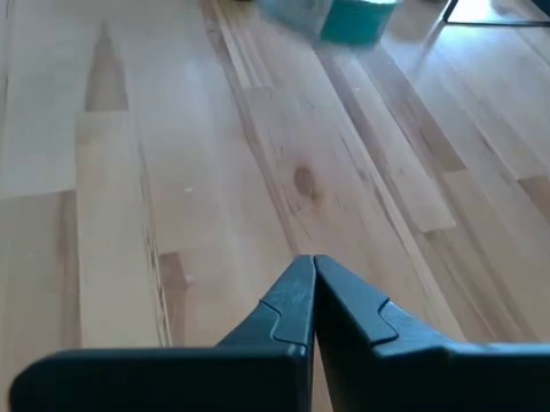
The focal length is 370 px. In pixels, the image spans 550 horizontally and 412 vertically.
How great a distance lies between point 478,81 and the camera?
15.80 inches

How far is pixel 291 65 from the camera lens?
35.4 cm

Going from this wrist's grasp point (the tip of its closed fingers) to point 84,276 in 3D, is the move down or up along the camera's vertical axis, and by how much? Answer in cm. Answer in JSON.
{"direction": "down", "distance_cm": 2.1}

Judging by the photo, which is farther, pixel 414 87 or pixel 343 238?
pixel 414 87

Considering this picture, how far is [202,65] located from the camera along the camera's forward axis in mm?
330

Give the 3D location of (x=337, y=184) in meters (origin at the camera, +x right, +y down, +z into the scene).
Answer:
(0.048, -0.016, 0.283)

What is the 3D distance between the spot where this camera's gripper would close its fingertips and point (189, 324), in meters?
0.125

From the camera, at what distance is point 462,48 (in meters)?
0.436

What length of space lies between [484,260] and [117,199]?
0.261 meters

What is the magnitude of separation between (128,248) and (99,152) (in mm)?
79

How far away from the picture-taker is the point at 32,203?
23.0 centimetres

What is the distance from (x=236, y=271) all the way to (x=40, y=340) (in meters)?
0.107

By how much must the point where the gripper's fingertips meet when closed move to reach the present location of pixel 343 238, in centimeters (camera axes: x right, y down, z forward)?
(3.4, 0.4, 14.9)

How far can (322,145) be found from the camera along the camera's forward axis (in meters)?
0.303

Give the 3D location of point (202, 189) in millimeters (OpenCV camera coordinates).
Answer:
(-50, -11, 258)

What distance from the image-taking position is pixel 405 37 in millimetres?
424

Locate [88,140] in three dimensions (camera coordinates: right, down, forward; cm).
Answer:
(-13.1, -4.6, 26.4)

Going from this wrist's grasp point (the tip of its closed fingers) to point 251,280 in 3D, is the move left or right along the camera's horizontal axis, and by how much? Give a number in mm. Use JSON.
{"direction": "left", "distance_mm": 27}

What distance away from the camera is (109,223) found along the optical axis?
231 millimetres

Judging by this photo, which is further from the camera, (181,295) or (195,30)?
(195,30)

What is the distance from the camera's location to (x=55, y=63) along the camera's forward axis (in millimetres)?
299

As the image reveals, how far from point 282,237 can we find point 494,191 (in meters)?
0.195

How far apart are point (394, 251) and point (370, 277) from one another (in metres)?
0.030

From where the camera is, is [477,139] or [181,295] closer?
[181,295]

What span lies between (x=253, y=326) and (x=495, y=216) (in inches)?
11.63

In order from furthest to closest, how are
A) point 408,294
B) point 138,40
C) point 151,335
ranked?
point 138,40, point 408,294, point 151,335

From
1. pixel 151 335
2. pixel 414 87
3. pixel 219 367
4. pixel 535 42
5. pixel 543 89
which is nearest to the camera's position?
pixel 219 367
